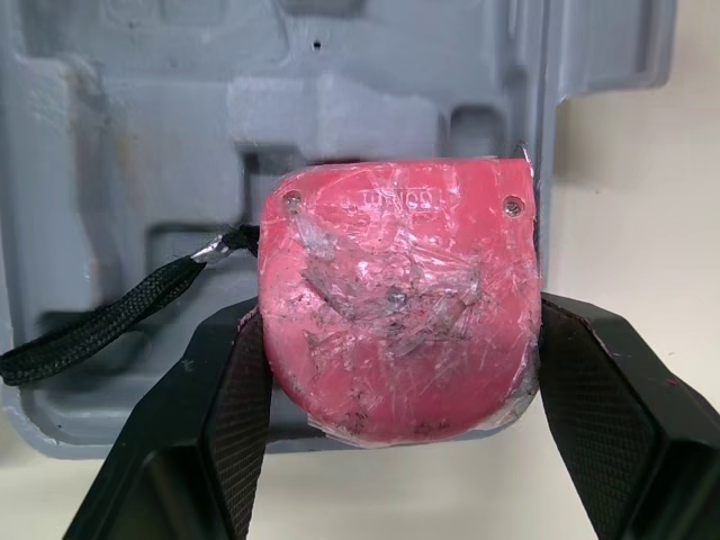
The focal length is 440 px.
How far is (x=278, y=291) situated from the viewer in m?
0.09

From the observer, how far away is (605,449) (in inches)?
2.69

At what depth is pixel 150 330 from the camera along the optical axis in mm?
106

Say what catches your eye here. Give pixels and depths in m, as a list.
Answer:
- red tape measure [396, 309]: 0.083 m

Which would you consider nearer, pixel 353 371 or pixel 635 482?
pixel 635 482

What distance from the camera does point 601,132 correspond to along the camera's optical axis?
11.8 centimetres

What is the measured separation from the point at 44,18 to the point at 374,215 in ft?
0.27

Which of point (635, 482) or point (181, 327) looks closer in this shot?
point (635, 482)

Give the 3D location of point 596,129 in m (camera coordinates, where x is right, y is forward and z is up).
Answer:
(0.063, 0.117, 0.038)

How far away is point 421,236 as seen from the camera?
86 mm

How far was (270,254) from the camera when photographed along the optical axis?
8.9 cm

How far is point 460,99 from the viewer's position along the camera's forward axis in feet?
0.35

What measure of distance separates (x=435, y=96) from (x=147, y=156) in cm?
6.9

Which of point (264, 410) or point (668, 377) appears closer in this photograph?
point (668, 377)

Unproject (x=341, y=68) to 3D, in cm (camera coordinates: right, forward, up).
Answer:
(-0.5, 10.3, 4.8)

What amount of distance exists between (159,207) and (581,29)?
0.340ft

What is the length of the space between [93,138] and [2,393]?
0.190 ft

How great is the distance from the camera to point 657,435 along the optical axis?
0.191 feet
